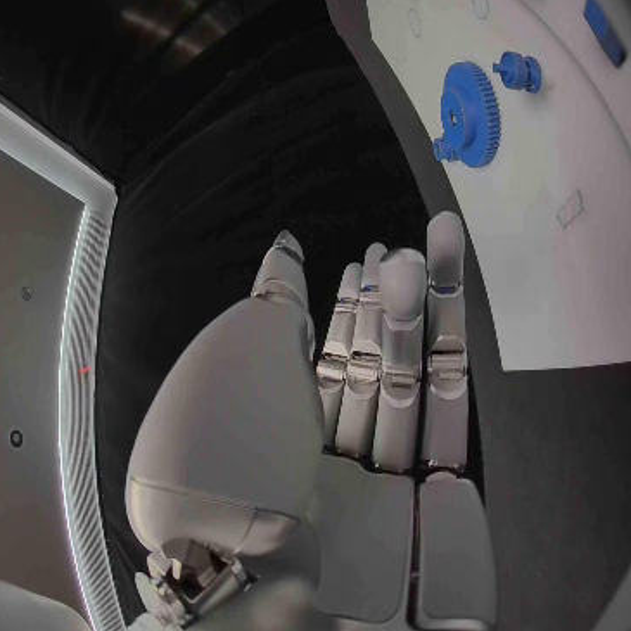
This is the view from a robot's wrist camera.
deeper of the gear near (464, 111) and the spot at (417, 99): the spot at (417, 99)
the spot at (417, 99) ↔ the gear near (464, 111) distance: 4.7 inches
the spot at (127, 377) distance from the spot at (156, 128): 34.7 inches
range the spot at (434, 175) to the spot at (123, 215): 51.0 inches
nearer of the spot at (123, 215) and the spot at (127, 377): the spot at (127, 377)
